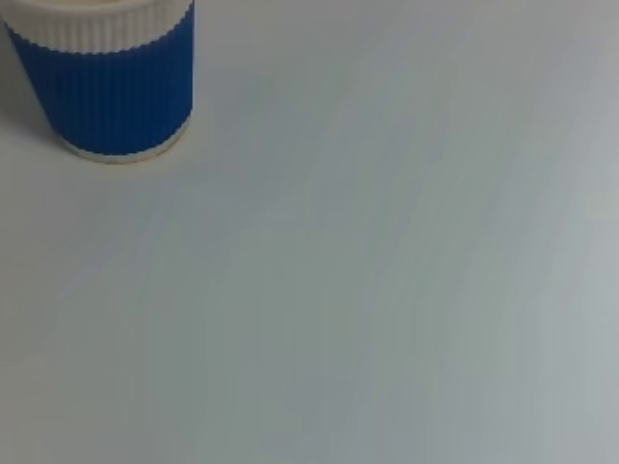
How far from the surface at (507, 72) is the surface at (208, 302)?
roughly 182 mm
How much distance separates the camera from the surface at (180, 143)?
roughly 481 mm
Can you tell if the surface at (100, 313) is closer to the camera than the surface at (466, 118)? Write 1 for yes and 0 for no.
1
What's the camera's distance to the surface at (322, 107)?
roughly 497 mm
